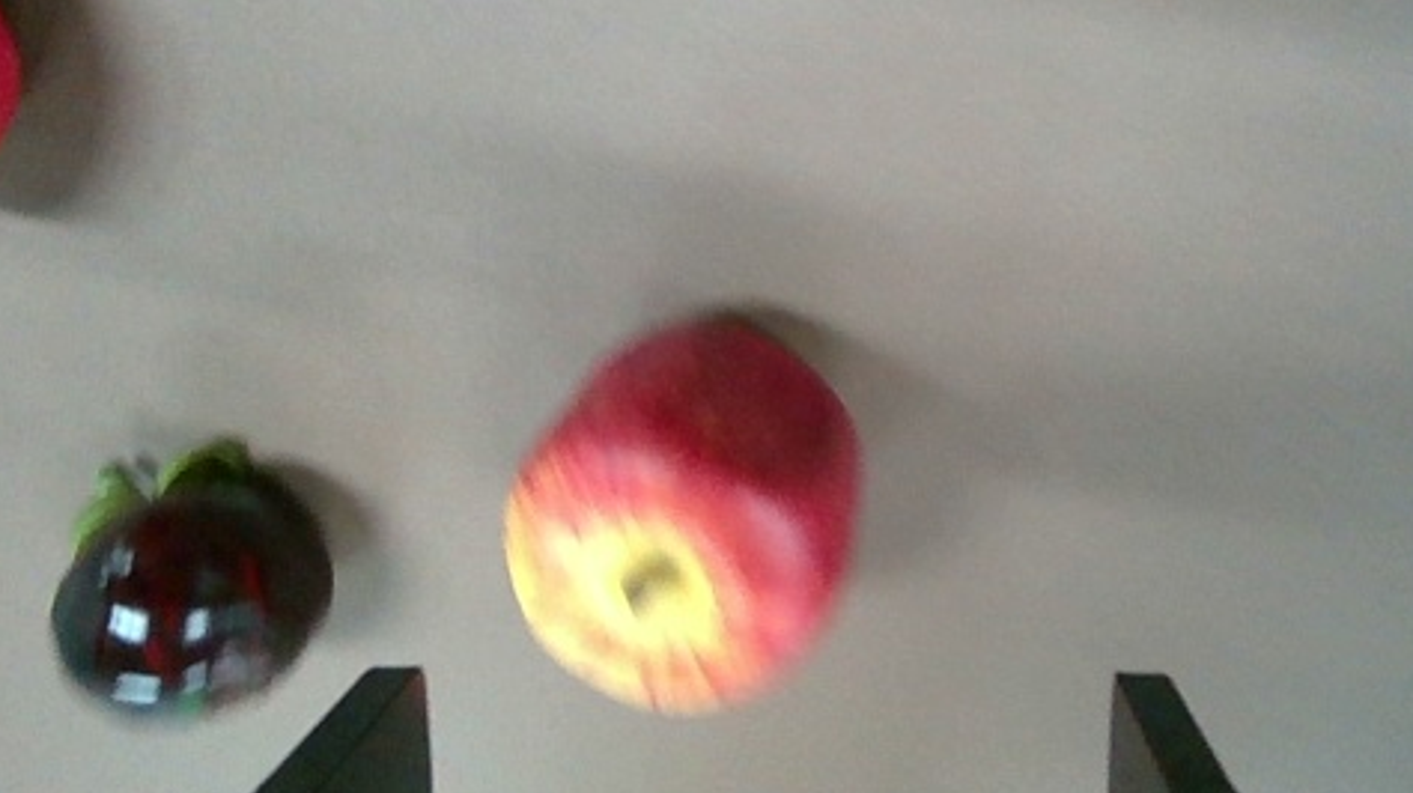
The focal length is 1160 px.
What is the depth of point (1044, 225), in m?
0.24
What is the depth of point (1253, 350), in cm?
24.1
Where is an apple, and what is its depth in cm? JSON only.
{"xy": [684, 511], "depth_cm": 20.8}
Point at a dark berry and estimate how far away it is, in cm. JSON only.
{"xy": [192, 591], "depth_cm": 26.7}
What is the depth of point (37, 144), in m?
0.27
